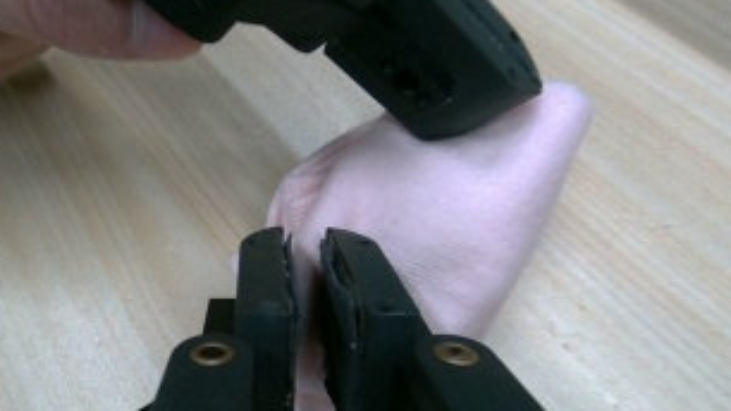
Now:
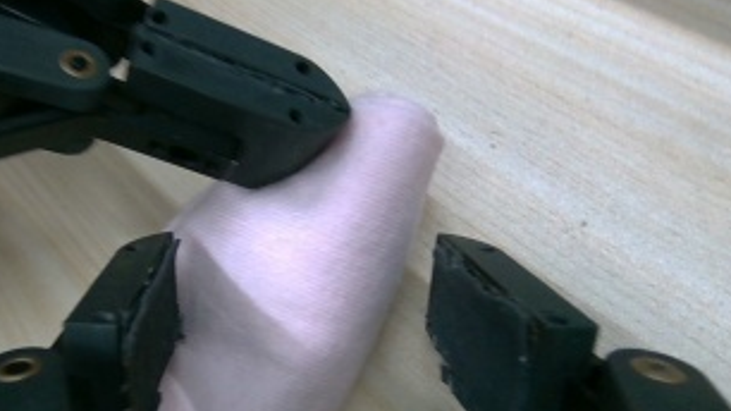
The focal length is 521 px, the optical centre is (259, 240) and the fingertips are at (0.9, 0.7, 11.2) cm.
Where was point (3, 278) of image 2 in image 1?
[95, 183]
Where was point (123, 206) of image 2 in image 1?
[232, 136]
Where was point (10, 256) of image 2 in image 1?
[106, 164]
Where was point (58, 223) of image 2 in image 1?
[162, 142]
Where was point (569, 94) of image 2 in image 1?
[662, 123]
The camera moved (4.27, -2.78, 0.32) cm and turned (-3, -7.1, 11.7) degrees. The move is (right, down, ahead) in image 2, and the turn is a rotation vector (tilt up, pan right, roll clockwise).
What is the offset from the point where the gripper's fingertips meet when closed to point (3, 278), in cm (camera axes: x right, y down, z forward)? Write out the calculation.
Same point in image 1: (95, 183)
Lens distortion: small
With the camera's turn undone = (95, 183) rotated by (3, 7.1, -11.7) degrees = (152, 185)
Disparity in x = 152 - 3 = 149 px
Pixels from centre = 152 - 259 = -107 px
Depth = (focal length × move right - pixels from centre × move ahead) / disparity = (521 × 4.27 - (-107) × 0.32) / 149 = (2224.67 - (-34.24)) / 149 = 2258.91 / 149 = 15.2 cm
Right of the camera = (x - centre x) × depth / focal length = (3 - 259) × 15.2 / 521 = -7.5 cm
Down from the camera = (y - centre y) × depth / focal length = (278 - 240) × 15.2 / 521 = 1.1 cm
Offset = (right, down, depth) - fingertips = (-7.5, 1.1, 15.2) - (0.9, 0.7, 11.2) = (-8.4, 0.4, 4.0) cm
If I closed now, would that point be between the fingertips? no
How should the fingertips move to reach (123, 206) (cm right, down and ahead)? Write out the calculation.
Same point in image 1: (232, 136)
Lens distortion: small
With the camera's turn undone = (232, 136) rotated by (3, 7.1, -11.7) degrees = (273, 109)
Disparity in x = 273 - 123 = 150 px
Pixels from centre = 273 - 259 = 14 px
Depth = (focal length × move right - pixels from centre × move ahead) / disparity = (521 × 4.27 - 14 × 0.32) / 150 = (2224.67 - 4.48) / 150 = 2220.19 / 150 = 14.8 cm
Right of the camera = (x - centre x) × depth / focal length = (123 - 259) × 14.8 / 521 = -3.9 cm
Down from the camera = (y - centre y) × depth / focal length = (206 - 240) × 14.8 / 521 = -1.0 cm
Offset = (right, down, depth) - fingertips = (-3.9, -1.0, 14.8) - (0.9, 0.7, 11.2) = (-4.8, -1.7, 3.6) cm
If I closed now, would that point be between the fingertips? no
